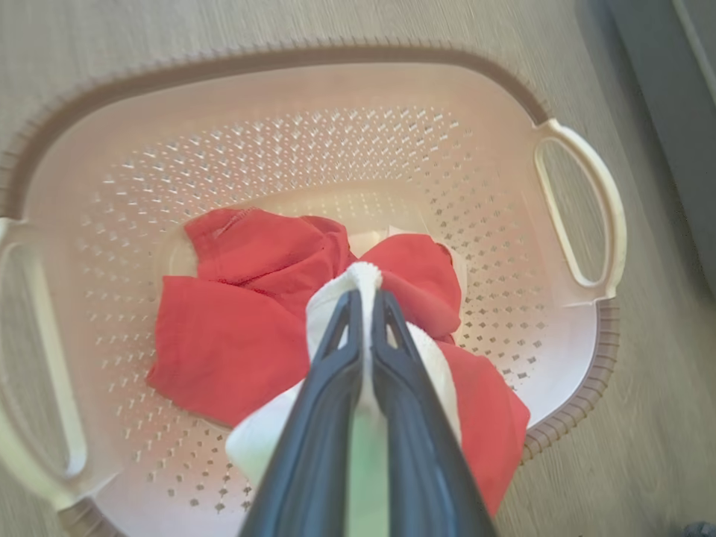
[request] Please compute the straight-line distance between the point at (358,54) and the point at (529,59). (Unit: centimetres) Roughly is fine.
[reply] About 37 cm
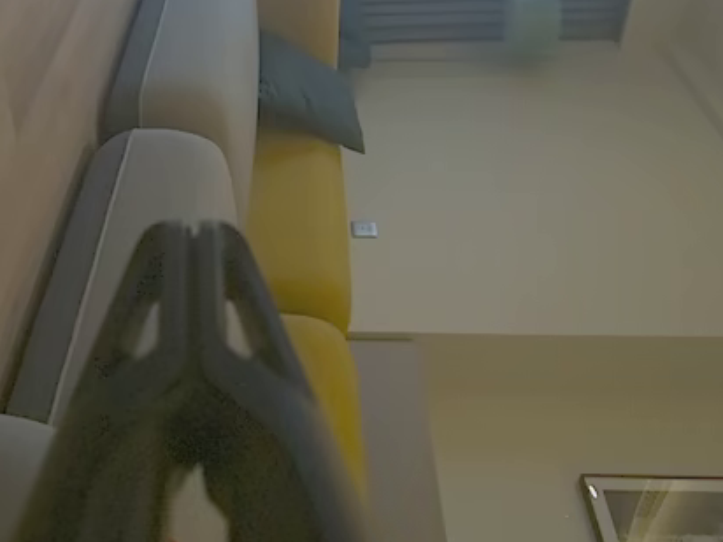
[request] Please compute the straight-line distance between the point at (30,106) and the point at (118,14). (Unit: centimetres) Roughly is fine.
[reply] About 88 cm
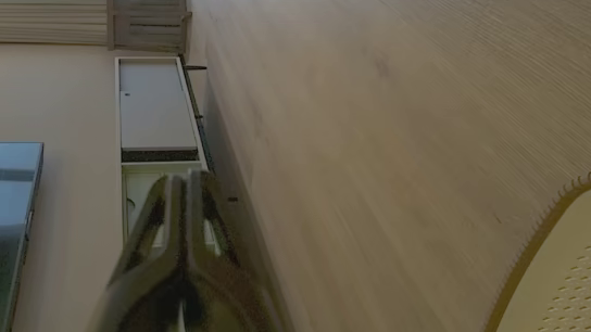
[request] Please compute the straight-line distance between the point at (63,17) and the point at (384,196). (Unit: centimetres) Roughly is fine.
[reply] About 339 cm
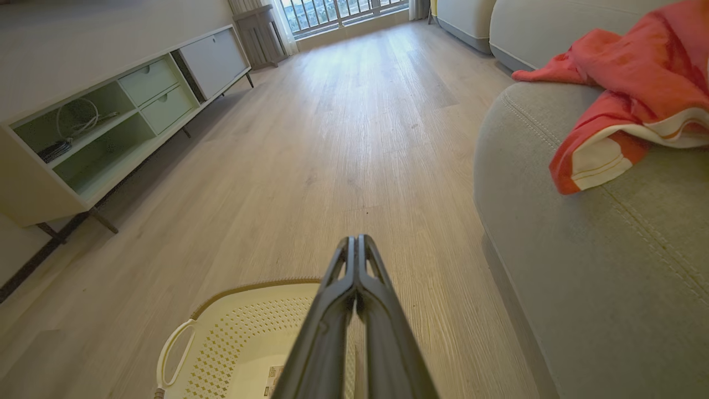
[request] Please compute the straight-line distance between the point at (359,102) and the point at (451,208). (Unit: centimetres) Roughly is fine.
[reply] About 106 cm
